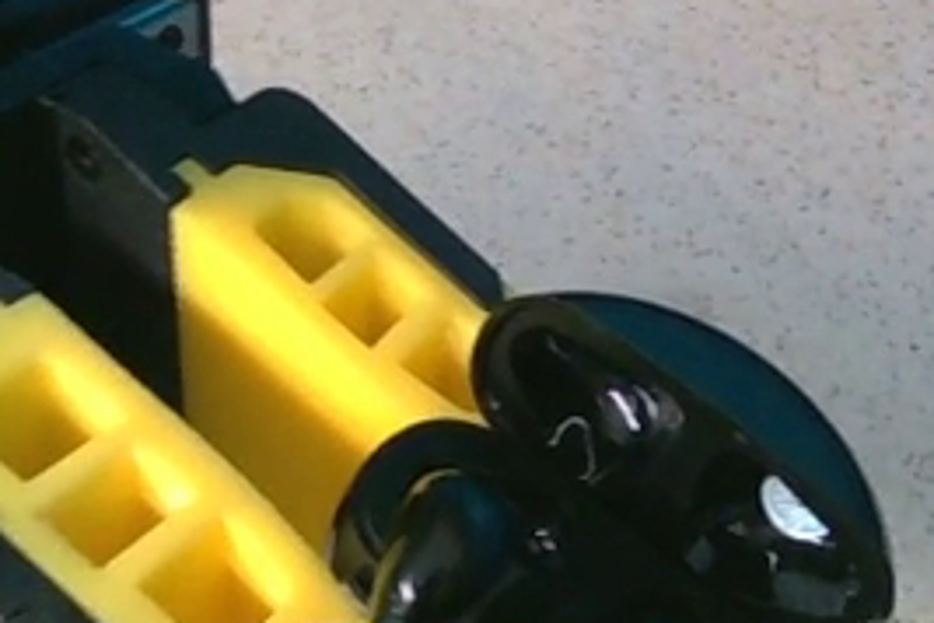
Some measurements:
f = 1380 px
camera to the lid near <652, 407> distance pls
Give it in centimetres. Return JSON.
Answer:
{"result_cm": 13.3}
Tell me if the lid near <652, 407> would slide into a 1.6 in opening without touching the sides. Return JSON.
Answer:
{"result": true}
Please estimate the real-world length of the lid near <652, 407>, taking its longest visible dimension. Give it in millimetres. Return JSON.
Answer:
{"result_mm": 45}
